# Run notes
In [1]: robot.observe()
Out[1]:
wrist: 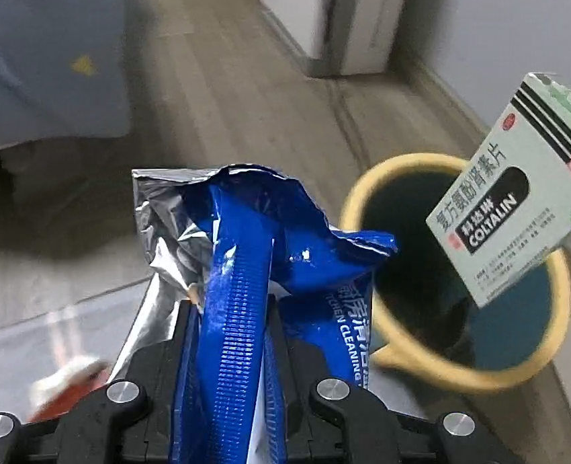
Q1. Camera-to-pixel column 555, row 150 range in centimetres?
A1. 16.6 cm

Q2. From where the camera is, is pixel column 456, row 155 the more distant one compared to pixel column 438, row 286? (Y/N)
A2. Y

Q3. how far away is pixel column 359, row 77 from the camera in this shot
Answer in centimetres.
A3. 100.0 cm

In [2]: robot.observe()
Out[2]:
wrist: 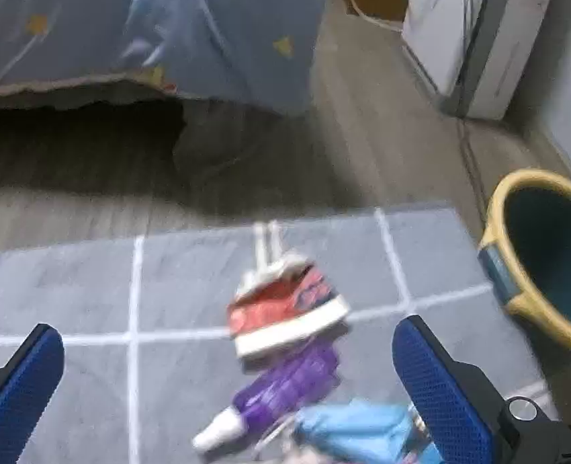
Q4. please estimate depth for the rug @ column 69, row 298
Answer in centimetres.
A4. 33.0 cm

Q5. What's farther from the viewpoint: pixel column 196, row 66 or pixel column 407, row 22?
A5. pixel column 407, row 22

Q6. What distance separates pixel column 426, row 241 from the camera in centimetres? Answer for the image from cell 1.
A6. 52.6 cm

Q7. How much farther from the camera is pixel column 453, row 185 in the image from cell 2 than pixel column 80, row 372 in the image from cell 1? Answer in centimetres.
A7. 59.3 cm

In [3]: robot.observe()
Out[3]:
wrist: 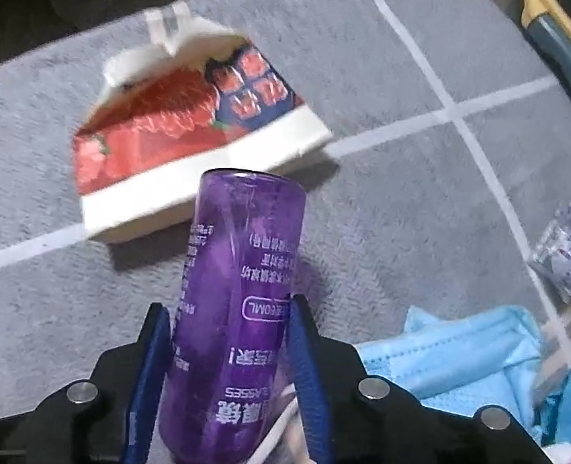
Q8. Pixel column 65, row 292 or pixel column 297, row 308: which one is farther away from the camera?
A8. pixel column 65, row 292

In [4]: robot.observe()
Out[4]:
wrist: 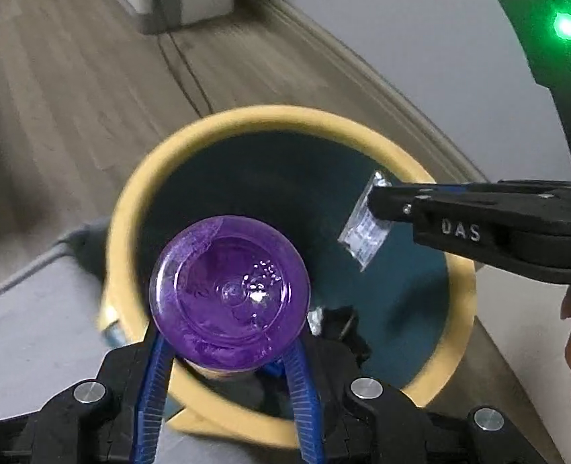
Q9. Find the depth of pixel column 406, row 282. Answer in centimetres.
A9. 36.2 cm

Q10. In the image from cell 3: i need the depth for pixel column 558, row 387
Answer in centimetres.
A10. 13.1 cm

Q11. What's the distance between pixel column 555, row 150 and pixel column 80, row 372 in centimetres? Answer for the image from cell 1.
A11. 32.7 cm

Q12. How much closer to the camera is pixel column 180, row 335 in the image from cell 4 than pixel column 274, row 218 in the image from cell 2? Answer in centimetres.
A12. 63.8 cm

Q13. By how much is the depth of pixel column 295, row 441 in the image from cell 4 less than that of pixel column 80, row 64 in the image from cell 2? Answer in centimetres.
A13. 35.6 cm

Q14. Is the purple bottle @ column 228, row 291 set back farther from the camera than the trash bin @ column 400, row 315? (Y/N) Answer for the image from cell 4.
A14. N

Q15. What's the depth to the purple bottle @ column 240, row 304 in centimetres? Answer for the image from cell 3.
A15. 10.4 cm

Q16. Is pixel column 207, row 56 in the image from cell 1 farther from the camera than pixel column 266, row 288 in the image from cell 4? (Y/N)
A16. Y

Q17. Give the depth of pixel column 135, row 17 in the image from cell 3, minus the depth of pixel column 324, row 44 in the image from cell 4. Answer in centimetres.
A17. -58.1 cm

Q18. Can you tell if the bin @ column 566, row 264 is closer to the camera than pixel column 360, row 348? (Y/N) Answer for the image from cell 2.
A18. N

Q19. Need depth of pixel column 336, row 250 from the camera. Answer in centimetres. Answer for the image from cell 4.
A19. 44.9 cm

